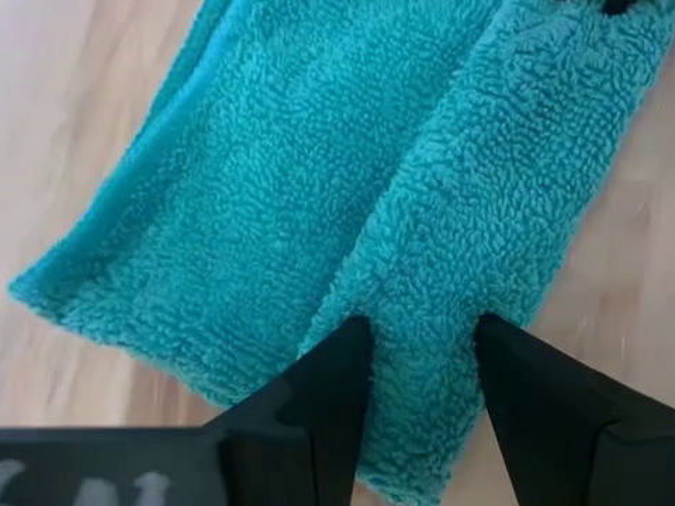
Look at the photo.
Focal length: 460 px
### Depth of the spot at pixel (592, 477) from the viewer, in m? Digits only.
0.056

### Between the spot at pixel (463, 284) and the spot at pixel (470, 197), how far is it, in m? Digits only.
0.020

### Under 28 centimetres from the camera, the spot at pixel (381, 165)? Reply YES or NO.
YES.

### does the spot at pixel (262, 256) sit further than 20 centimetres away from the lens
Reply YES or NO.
NO.

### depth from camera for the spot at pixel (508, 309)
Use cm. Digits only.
9.9

